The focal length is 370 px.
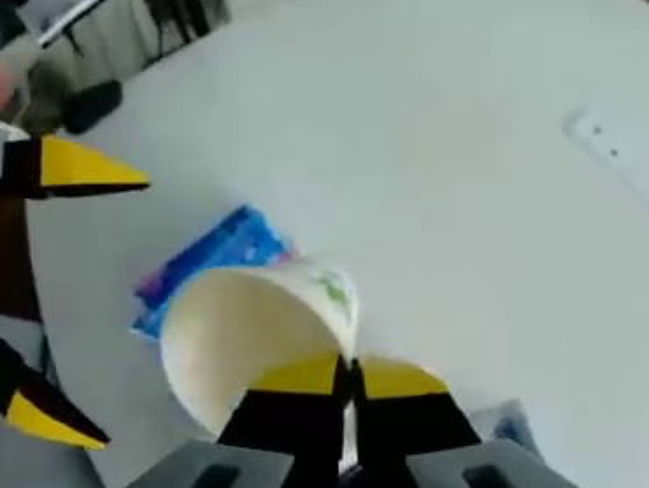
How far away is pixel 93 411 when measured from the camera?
260 millimetres

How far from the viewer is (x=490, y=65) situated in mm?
388

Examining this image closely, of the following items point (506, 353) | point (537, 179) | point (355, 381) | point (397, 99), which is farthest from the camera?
point (397, 99)

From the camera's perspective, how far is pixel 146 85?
1.462ft

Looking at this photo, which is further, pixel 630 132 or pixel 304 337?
pixel 630 132

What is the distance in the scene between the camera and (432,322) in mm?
270

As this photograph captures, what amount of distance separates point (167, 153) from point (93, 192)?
271 mm

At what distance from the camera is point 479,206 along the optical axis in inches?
12.09

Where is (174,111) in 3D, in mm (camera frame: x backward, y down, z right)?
(-409, -156, -186)

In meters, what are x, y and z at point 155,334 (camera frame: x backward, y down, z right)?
(-0.253, 0.070, -0.125)

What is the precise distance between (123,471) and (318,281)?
269 mm

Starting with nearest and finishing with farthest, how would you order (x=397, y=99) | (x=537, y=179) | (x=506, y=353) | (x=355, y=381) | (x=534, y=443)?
(x=355, y=381) → (x=534, y=443) → (x=506, y=353) → (x=537, y=179) → (x=397, y=99)

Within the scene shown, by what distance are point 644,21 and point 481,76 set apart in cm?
50.4

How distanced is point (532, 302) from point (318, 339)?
226 mm

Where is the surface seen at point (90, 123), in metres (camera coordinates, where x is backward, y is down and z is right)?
(-0.417, -0.151, -0.323)

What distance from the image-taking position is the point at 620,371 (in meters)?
0.223

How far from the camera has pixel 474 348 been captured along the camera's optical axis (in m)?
0.257

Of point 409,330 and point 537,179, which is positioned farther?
point 537,179

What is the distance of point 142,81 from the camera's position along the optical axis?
45.1cm

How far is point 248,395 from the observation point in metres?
0.091

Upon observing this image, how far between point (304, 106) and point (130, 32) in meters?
0.909

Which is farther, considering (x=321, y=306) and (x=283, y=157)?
(x=283, y=157)
